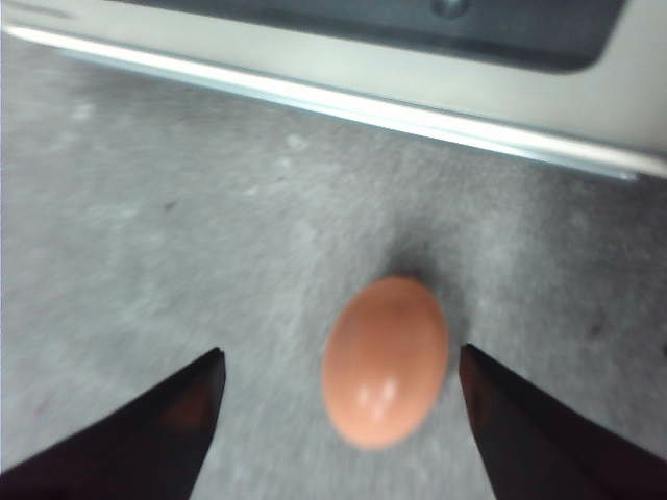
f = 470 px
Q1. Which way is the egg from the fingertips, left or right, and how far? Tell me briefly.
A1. My estimate is 1.4 cm to the right.

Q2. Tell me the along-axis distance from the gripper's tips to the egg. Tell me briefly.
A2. 2.9 cm forward.

